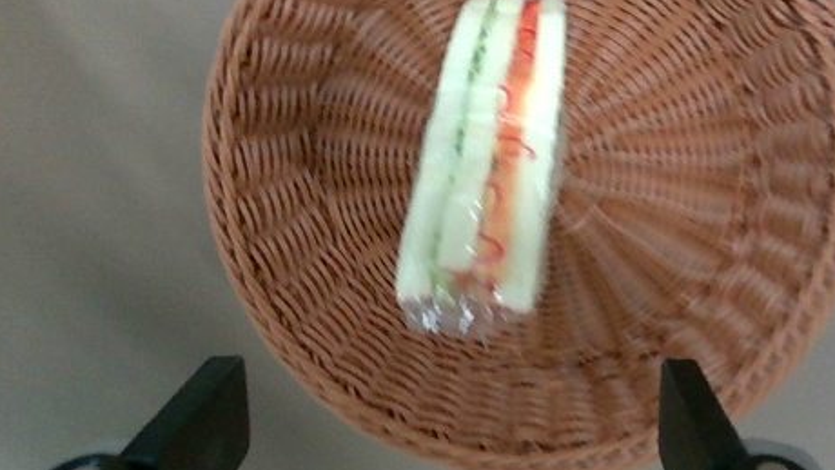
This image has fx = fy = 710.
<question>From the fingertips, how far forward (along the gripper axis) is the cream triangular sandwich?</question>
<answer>10.9 cm</answer>
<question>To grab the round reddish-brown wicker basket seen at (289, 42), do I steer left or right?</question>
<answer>left</answer>
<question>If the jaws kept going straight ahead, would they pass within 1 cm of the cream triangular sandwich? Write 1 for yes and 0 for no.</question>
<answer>0</answer>
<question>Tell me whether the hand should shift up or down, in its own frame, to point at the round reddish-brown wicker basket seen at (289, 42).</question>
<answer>up</answer>
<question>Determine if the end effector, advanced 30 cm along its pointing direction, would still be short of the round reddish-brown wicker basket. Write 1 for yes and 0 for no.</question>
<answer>0</answer>
